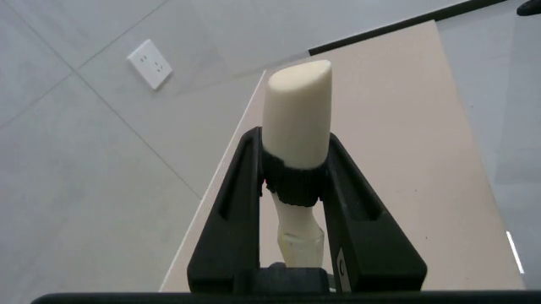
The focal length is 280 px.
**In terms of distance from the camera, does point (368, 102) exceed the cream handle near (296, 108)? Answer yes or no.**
Yes.

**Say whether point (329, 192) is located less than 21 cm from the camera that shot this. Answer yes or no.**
Yes.

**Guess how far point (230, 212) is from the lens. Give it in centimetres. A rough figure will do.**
8

